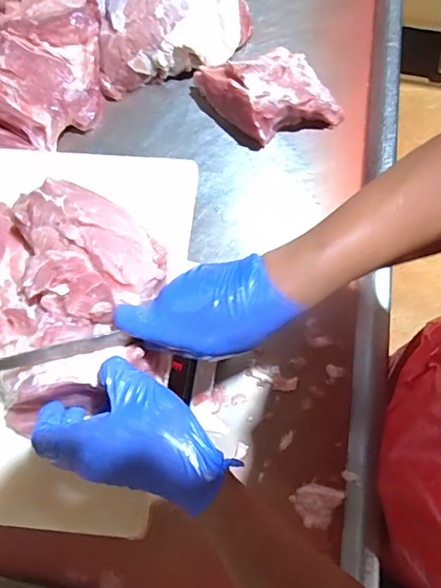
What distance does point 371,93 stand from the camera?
2.428 ft

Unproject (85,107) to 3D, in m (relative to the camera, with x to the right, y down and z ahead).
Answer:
(-0.211, -0.297, 0.736)

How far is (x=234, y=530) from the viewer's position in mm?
297

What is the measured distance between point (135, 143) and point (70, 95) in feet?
0.421

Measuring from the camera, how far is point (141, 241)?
0.422 meters

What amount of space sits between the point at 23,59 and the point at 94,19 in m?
0.127

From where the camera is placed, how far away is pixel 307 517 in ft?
1.745

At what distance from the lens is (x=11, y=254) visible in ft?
1.335

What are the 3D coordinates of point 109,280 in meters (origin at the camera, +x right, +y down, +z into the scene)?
(-0.094, -0.011, 0.395)

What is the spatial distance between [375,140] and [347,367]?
1.219 ft

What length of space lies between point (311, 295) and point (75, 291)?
0.186 m

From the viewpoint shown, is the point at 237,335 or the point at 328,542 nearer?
the point at 237,335

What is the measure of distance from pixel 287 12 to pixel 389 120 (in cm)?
31.1

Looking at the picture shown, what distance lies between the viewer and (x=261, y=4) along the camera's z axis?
817mm

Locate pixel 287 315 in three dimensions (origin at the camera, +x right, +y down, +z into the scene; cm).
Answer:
(5.2, 1.7, 33.8)

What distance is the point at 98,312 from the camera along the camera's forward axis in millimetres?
361

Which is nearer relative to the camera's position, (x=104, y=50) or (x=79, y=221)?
(x=79, y=221)

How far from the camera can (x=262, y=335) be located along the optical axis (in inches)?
13.58

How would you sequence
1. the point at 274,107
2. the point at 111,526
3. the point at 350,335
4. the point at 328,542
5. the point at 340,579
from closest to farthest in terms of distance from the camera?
the point at 340,579 < the point at 111,526 < the point at 328,542 < the point at 350,335 < the point at 274,107

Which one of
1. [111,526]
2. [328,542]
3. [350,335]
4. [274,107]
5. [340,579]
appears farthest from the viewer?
[274,107]

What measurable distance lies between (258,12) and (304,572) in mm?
864

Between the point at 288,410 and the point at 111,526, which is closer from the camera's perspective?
the point at 111,526

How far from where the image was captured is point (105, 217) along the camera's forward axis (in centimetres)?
41.4
